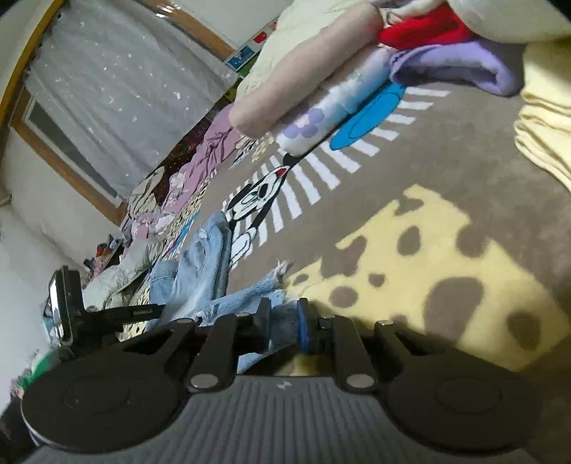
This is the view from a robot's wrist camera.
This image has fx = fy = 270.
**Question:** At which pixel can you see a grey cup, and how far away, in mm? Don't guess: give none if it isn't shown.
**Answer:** none

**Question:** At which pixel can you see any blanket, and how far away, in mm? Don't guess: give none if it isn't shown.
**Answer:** (446, 160), 144 millimeters

